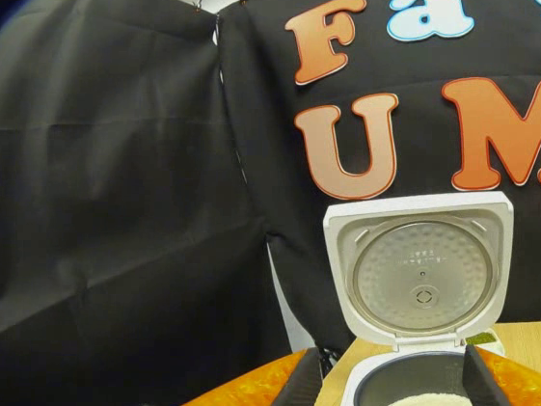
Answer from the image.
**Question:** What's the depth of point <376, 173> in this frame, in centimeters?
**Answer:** 82.4 centimeters.

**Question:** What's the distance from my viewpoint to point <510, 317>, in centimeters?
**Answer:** 58.4 centimeters, roughly.

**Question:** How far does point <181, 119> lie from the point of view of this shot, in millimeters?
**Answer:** Roughly 952 millimeters from the viewpoint.

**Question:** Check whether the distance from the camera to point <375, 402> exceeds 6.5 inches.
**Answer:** yes

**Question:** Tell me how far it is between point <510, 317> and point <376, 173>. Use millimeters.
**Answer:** It comes to 610 millimeters.

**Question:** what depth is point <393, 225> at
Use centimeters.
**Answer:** The depth is 36.2 centimeters.

